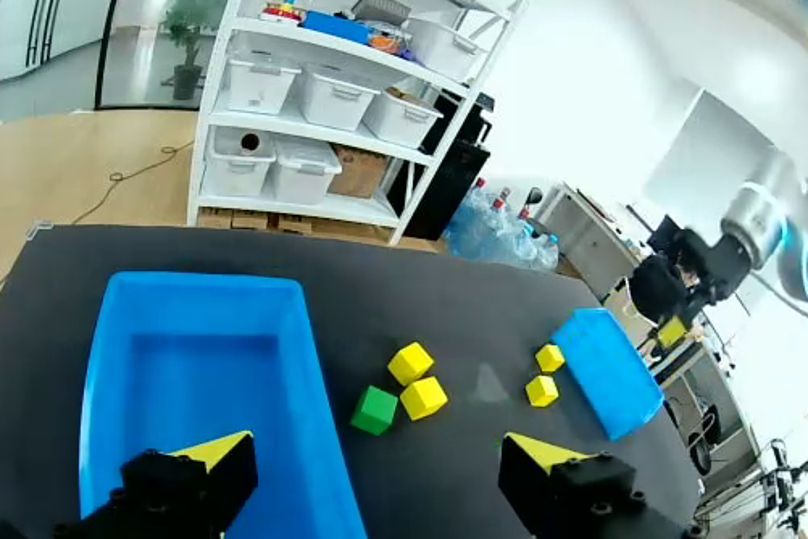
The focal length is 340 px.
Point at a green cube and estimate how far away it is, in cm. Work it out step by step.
Position in the image: (373, 415)
Edges: (366, 430), (385, 392)
Apparent span = √((385 - 366)² + (430 - 392)²) = 42 px
Real span ≈ 3.8 cm
Distance = focal length · real span / apparent span = 340 · 3.8 / 42 = 30.8 cm
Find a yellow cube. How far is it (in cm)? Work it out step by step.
Position in the image: (423, 396)
Edges: (406, 406), (440, 389)
Apparent span = √((440 - 406)² + (406 - 389)²) = 38 px
Real span ≈ 3.8 cm
Distance = focal length · real span / apparent span = 340 · 3.8 / 38 = 34.0 cm
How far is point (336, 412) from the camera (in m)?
0.302
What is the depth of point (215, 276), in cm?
26.1
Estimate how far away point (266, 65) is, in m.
1.015
